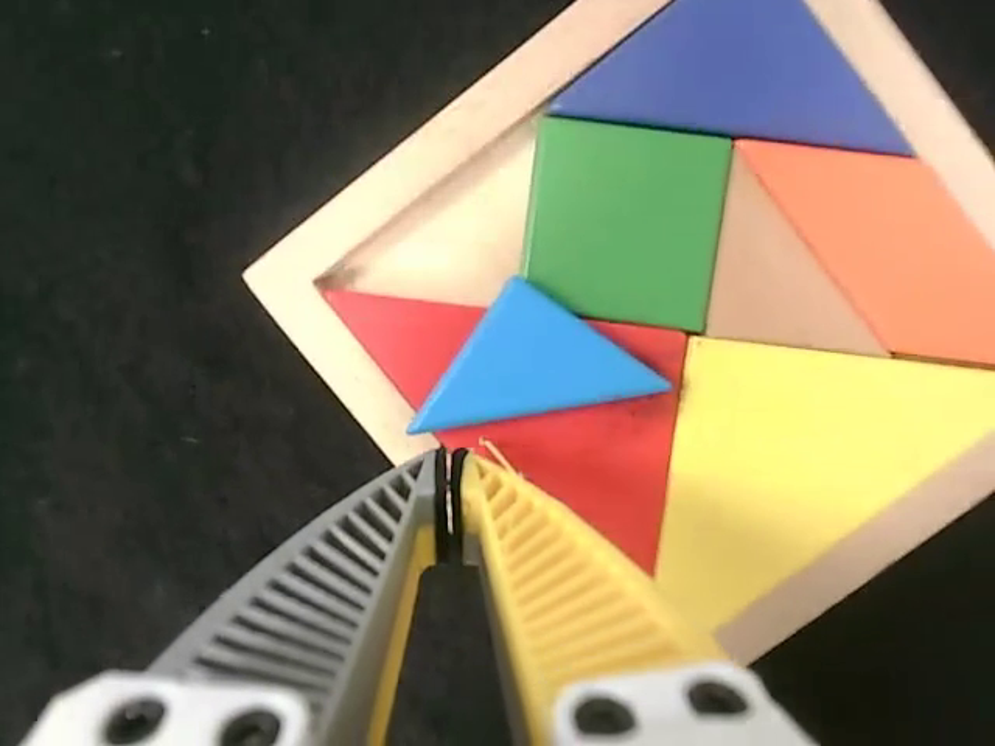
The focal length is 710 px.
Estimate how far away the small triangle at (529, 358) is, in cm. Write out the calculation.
Real size ≈ 2.5 cm
Edges: (516, 276), (539, 413)
Size in the image = √((539 - 516)² + (413 - 276)²) = 139 px
Depth = focal length · real size / size in the image = 710 · 2.5 / 139 = 12.8 cm
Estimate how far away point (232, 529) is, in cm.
14.4
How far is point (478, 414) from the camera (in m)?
0.131
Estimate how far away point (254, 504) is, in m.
0.144
